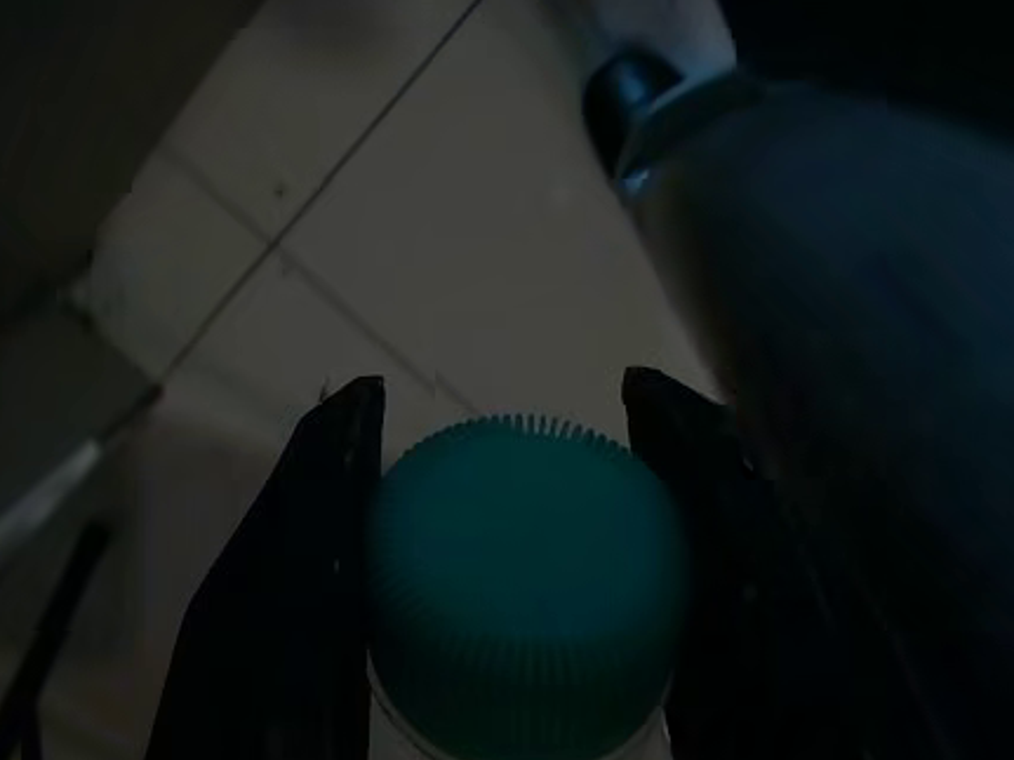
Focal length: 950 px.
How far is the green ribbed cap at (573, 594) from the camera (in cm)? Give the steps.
Real size ~ 2.6 cm
Opposite edges: (371, 599), (686, 592)
Apparent size = sqrt((686 - 371)**2 + (599 - 592)**2) = 315 px
Distance from the camera = focal length * real size / apparent size = 950 * 2.6 / 315 = 7.8 cm
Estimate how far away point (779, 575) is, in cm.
7.1
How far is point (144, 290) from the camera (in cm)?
72.7
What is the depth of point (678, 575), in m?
0.079
